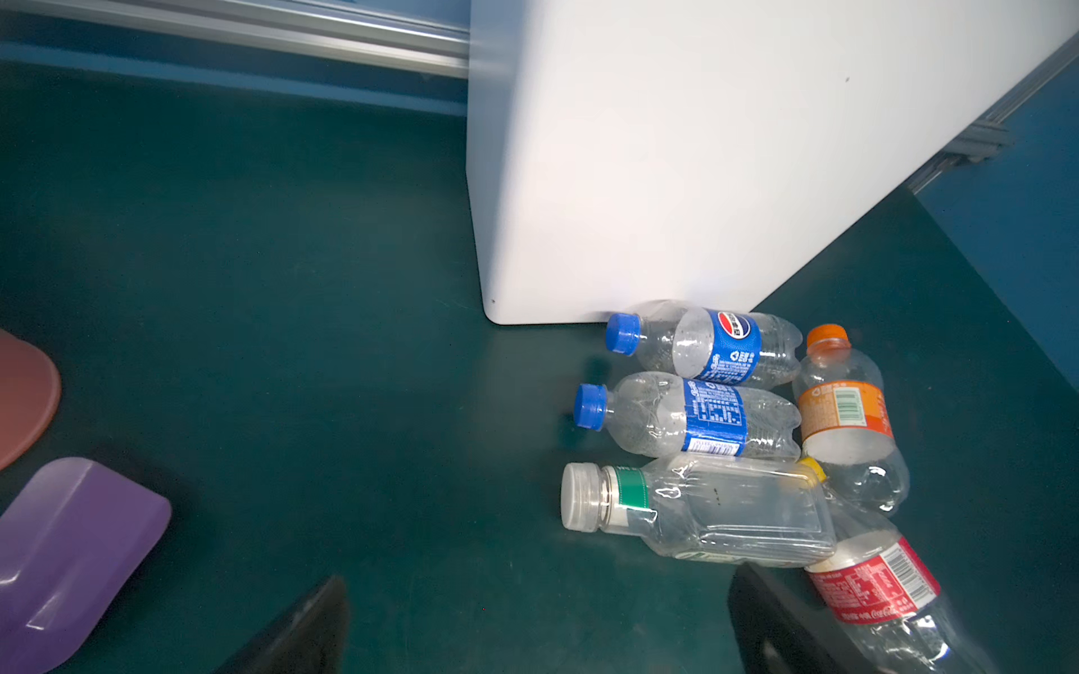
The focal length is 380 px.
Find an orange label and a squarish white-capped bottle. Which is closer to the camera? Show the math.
Orange label: at (841, 403), depth ≈ 29.3 cm
Squarish white-capped bottle: at (710, 509), depth ≈ 22.7 cm
Depths: 22.7 < 29.3
Closer to the camera: squarish white-capped bottle
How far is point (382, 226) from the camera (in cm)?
33.3
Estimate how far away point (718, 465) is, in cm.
24.3
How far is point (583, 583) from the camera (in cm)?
24.4
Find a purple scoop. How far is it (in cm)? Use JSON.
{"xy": [84, 523], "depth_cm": 18.8}
